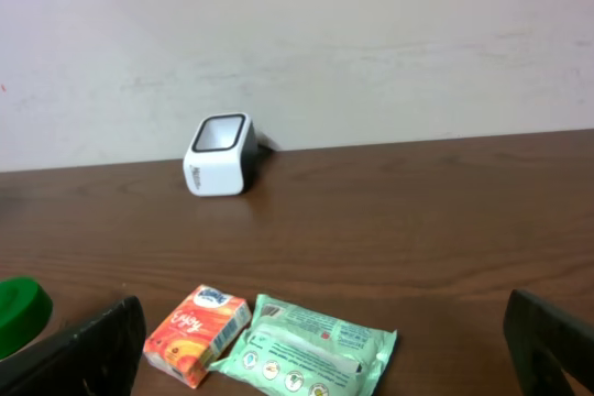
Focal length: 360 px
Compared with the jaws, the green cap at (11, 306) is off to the left.
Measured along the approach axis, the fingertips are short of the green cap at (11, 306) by 12 centimetres.
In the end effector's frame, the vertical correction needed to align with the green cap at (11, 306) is 11 centimetres down.
